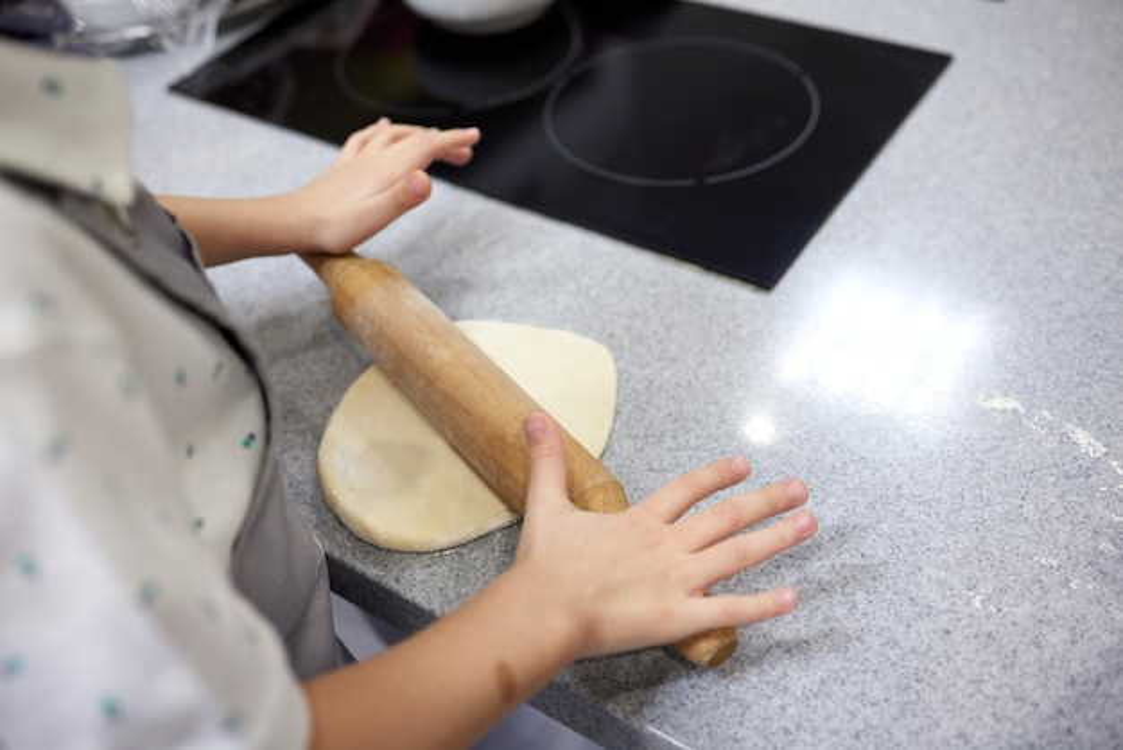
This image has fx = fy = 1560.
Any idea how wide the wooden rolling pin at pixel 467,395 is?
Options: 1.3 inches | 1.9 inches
1.9 inches
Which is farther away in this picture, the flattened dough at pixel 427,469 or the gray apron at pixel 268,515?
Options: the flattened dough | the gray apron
the flattened dough
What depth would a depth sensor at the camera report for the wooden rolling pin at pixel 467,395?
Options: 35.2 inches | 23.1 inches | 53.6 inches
35.2 inches
